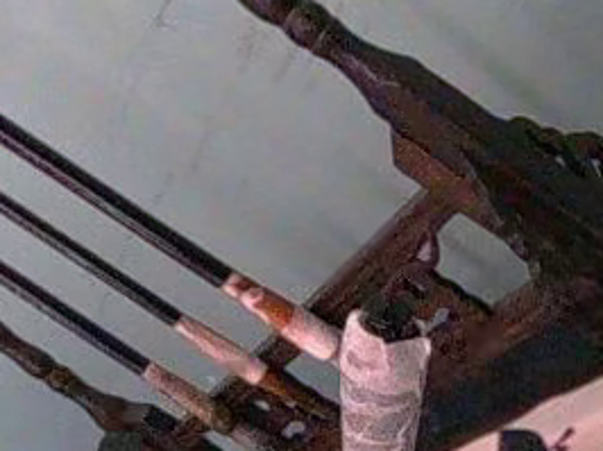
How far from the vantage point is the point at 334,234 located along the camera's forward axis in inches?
18.56

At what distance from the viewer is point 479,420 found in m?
0.394

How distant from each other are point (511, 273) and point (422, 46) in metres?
0.132

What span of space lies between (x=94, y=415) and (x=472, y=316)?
0.206 metres

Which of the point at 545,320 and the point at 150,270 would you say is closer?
the point at 545,320

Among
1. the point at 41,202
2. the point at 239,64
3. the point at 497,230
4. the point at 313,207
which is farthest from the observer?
the point at 41,202

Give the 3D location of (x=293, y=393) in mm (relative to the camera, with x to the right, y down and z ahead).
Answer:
(-3, 64, 347)

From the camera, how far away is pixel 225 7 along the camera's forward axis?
389 millimetres

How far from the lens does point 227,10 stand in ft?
1.278

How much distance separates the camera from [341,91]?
0.401 m

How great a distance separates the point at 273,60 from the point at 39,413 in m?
0.502

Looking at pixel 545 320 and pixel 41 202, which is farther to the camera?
pixel 41 202

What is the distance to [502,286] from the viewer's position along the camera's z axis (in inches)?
17.61

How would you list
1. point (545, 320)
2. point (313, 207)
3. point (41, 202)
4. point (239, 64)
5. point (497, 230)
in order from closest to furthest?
point (497, 230) → point (545, 320) → point (239, 64) → point (313, 207) → point (41, 202)

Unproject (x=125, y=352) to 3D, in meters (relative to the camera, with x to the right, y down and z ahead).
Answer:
(-0.071, 0.051, 0.364)

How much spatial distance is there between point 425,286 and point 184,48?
0.606ft

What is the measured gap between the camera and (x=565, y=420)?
1.088 feet

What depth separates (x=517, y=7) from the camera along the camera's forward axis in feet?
1.113

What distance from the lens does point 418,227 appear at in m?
0.271

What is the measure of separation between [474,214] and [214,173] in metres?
0.238

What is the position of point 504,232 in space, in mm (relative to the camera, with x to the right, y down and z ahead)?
(53, 2, 236)

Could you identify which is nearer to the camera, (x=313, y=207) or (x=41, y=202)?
(x=313, y=207)

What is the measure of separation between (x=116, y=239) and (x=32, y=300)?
0.611ft
